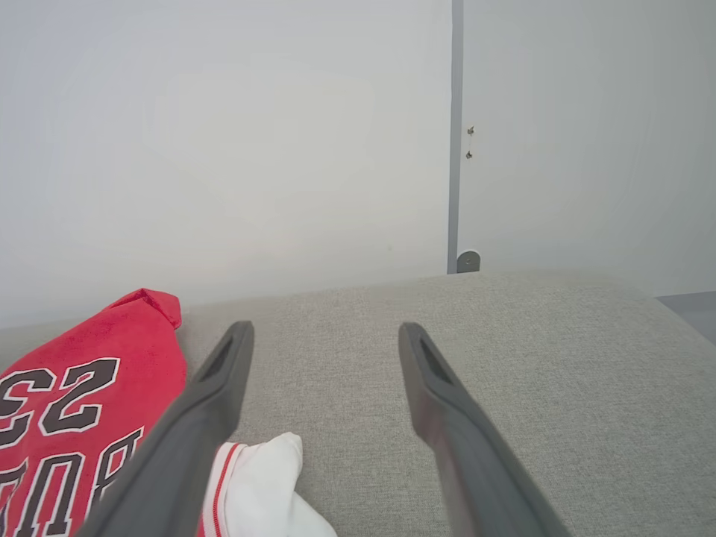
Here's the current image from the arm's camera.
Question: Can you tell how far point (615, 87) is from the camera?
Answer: 0.588 meters.

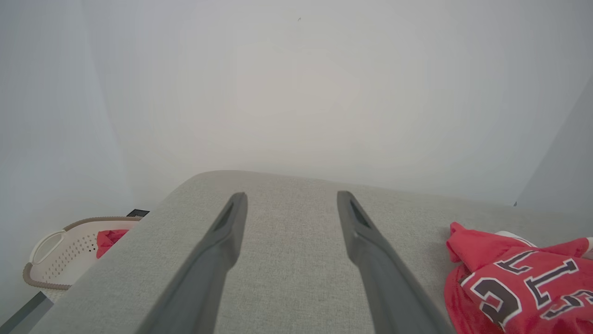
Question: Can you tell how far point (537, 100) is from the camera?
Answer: 0.571 meters.

